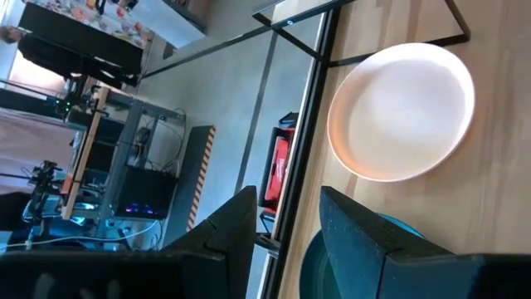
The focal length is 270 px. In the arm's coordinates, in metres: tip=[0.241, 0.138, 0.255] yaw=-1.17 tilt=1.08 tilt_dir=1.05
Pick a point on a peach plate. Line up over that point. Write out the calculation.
Peach plate: pixel (402, 109)
Where the gripper would land: (473, 243)
Error right in the image ≈ -0.031 m
Error up in the image ≈ 0.173 m
Image right, in the arm's axes = (cos(yaw), sin(yaw)) = (cos(-1.17), sin(-1.17)) = (0.390, -0.921)
Image up, in the arm's axes = (-sin(yaw), cos(yaw)) = (0.921, 0.390)
Move = error right · image right + error up · image up = -0.031 · (0.390, -0.921) + 0.173 · (0.921, 0.390) = (0.147, 0.096) m
Target = tip + move = (0.241, 0.138) + (0.147, 0.096) = (0.388, 0.234) m
Distance to move = √(0.147² + 0.096²) = 0.176 m
Lined up before moving (within 0.02 m)? 0.176 ≥ 0.02, so no
